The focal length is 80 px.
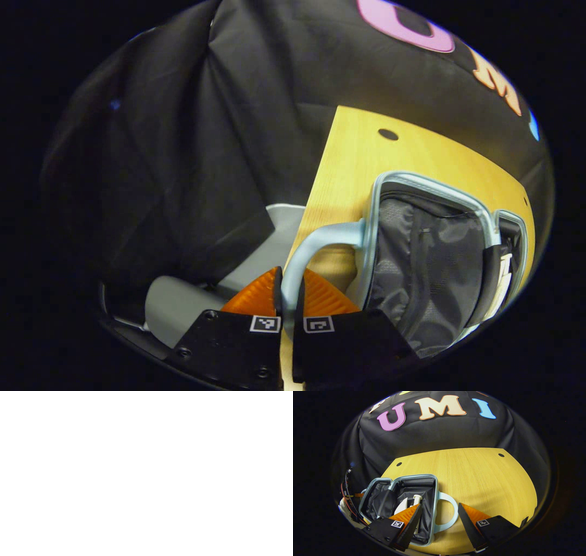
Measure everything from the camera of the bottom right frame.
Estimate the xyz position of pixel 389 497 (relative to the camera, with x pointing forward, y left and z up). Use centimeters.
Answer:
(24.8, 21.5, -10.8)

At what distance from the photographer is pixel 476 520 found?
7.5cm

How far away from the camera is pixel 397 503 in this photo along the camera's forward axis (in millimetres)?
276

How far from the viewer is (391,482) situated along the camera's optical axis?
11.70 inches

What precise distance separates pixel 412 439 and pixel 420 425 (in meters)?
0.159

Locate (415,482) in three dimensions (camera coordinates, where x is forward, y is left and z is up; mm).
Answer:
(316, 109, -37)

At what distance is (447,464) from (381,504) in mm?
437

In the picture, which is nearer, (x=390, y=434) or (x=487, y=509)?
(x=487, y=509)

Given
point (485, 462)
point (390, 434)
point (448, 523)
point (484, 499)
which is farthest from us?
point (390, 434)

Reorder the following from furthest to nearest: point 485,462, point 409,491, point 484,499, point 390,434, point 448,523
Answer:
1. point 390,434
2. point 485,462
3. point 409,491
4. point 484,499
5. point 448,523

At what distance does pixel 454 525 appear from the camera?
0.195m

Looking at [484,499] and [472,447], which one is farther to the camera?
[472,447]

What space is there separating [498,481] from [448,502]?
27.8 centimetres

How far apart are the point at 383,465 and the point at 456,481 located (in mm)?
898

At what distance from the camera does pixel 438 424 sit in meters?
0.433

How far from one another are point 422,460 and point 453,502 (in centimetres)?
44.1

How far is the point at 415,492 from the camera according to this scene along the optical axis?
314 millimetres

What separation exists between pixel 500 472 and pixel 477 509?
0.927 ft

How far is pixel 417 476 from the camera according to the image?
30.1cm

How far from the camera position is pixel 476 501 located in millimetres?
249

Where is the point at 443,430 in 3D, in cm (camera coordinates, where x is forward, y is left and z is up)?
(47.4, -3.3, 40.2)

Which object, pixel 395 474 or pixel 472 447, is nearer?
pixel 395 474

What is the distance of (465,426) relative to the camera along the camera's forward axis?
42.6cm
